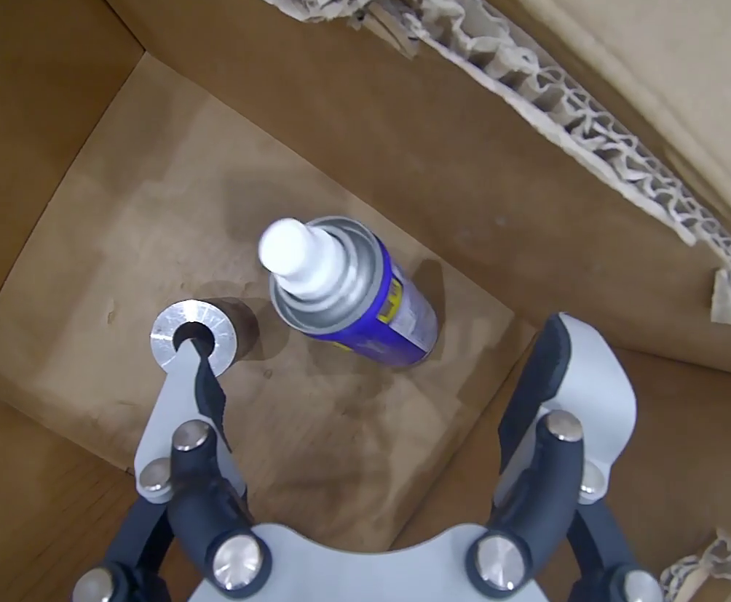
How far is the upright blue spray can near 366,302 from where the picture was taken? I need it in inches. The upright blue spray can near 366,302 sits about 5 in away.
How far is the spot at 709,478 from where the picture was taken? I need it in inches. The spot at 709,478 sits about 4 in away.
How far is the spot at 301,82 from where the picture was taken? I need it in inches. The spot at 301,82 sits about 5 in away.
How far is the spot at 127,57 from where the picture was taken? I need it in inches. The spot at 127,57 sits about 7 in away.
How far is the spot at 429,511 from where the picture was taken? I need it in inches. The spot at 429,511 sits about 8 in away.
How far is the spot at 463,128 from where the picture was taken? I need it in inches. The spot at 463,128 sits about 3 in away.
